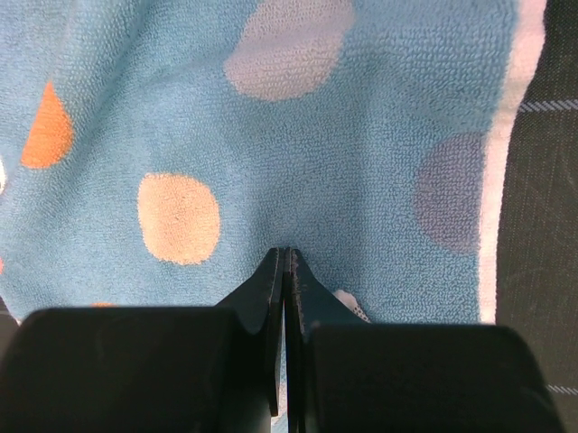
Query: Let me know the depth of pixel (246, 128). Answer in centimeters.
Result: about 13.5 centimeters
Query: pixel (489, 308) vs pixel (77, 402), which is further away
Result: pixel (489, 308)
Query: Pick the farther one: pixel (208, 203) or pixel (485, 54).
Result: pixel (208, 203)
Query: Need depth of pixel (51, 39) from the camera. Answer in centimeters.
Result: about 14.5 centimeters
Query: What is the distance between the camera and pixel (536, 186) in centimeters?
Result: about 11.7 centimeters
Query: What is the Euclidean distance between pixel (51, 39) and pixel (77, 402) in centimeters?
Result: about 16.7 centimeters
